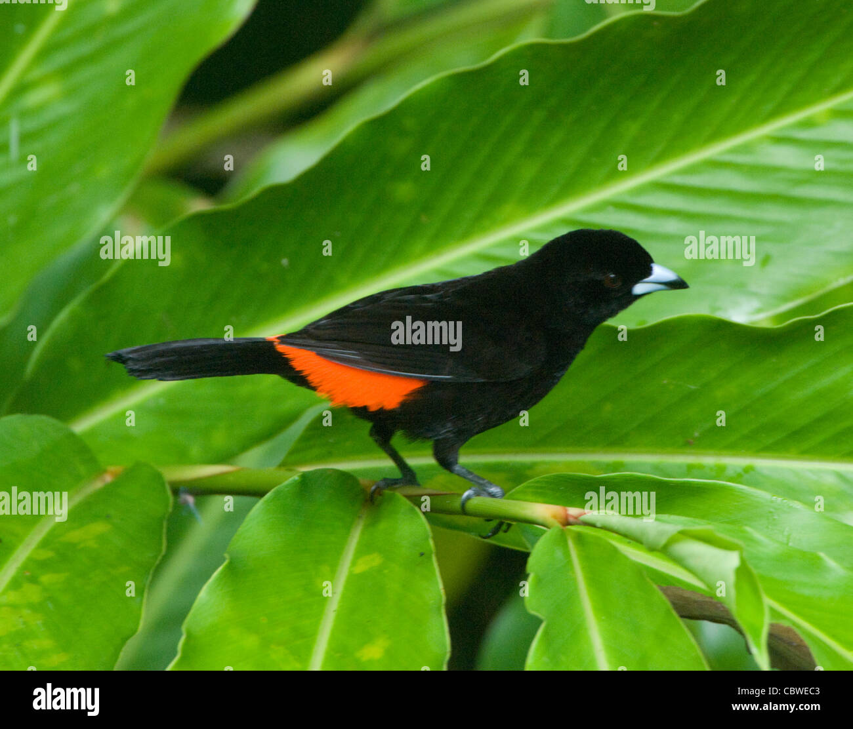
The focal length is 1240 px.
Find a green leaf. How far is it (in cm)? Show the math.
Pixel: (321, 586)
Opposite edges: (188, 616), (434, 563)
Size in pixels = sqrt((434 - 188)**2 + (616 - 563)**2) = 252 px
Actual size ~ 6.4 cm
Distance from the camera = focal length * actual size / size in pixels = 1240 * 6.4 / 252 = 31.5 cm
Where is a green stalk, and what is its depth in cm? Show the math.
Pixel: (437, 499)
Opposite edges: (110, 471), (584, 512)
Size in pixels = sqrt((584 - 110)**2 + (512 - 471)**2) = 476 px
Actual size ~ 13.6 cm
Distance from the camera = focal length * actual size / size in pixels = 1240 * 13.6 / 476 = 35.4 cm
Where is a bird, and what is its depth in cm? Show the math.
Pixel: (438, 348)
Opposite edges: (131, 374), (686, 284)
Size in pixels = sqrt((686 - 131)**2 + (374 - 284)**2) = 562 px
Actual size ~ 16.4 cm
Distance from the camera = focal length * actual size / size in pixels = 1240 * 16.4 / 562 = 36.2 cm
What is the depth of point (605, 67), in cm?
38.8
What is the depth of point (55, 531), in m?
0.36
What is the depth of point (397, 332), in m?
0.35
